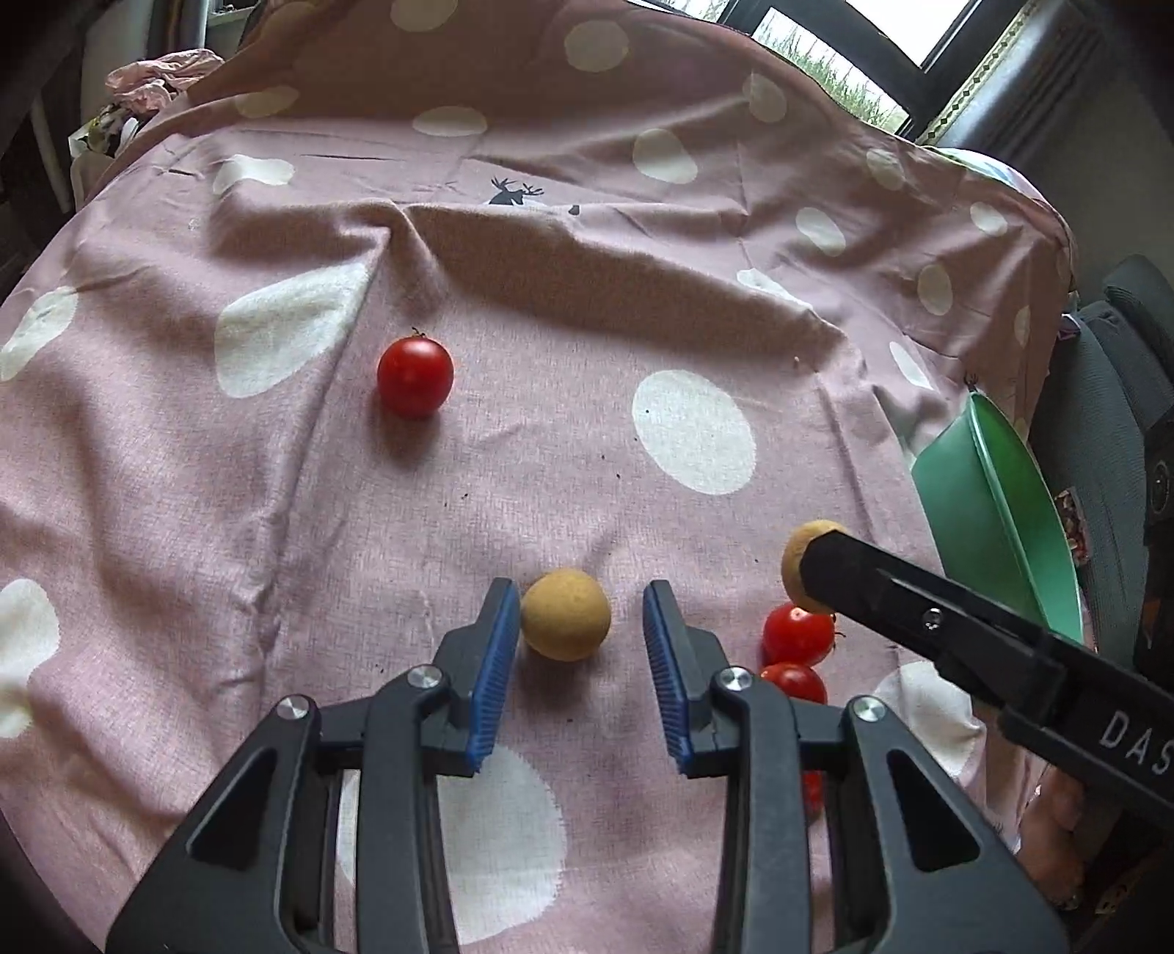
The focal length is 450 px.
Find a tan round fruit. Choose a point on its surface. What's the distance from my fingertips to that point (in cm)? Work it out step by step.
Where the fingertips would meet: pixel (588, 598), depth ≈ 13.1 cm
Tan round fruit: pixel (565, 615), depth ≈ 11.9 cm
Ahead = object depth - fingertip depth = 11.9 - 13.1 = -1.2 cm
Right of the fingertips ≈ -0.6 cm
Down from the fingertips ≈ 0.2 cm
Straight-line distance = sqrt(ahead^2 + right^2 + down^2) = sqrt((-1.2)^2 + (-0.6)^2 + 0.2^2) = 1.4 cm
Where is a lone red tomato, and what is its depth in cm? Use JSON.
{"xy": [414, 376], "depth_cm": 14.3}
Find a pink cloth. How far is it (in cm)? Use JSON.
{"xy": [690, 434], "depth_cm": 20.3}
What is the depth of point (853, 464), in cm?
21.2
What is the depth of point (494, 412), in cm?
17.2
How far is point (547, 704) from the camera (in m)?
0.125
